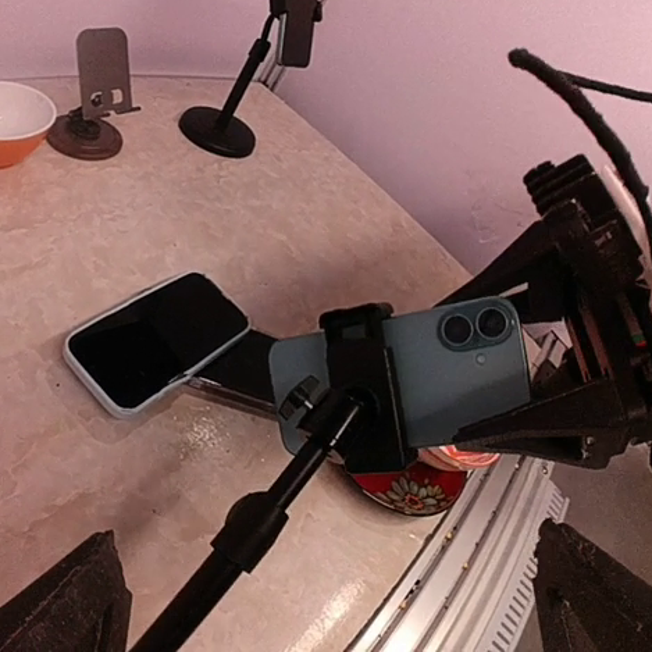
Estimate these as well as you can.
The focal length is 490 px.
Q: What lateral correction lines the TCP up with the blue phone located at (456, 381)? A rough figure will do.
A: 2 in right.
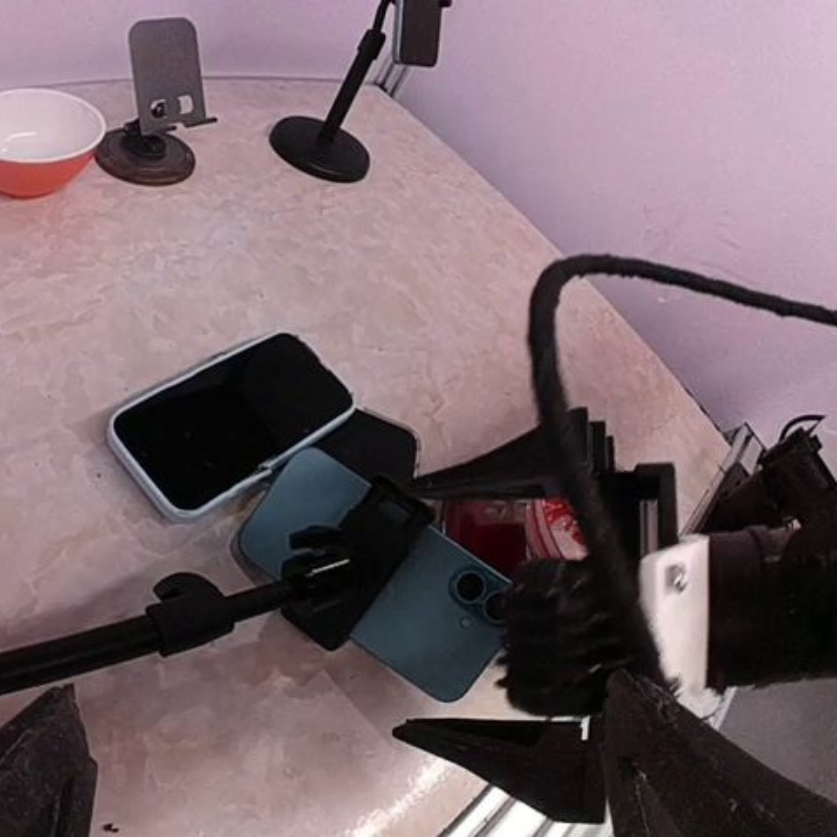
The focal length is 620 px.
Q: What lateral correction lines the TCP up with the toppled stand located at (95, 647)? A rough figure will do.
A: 4 in left.
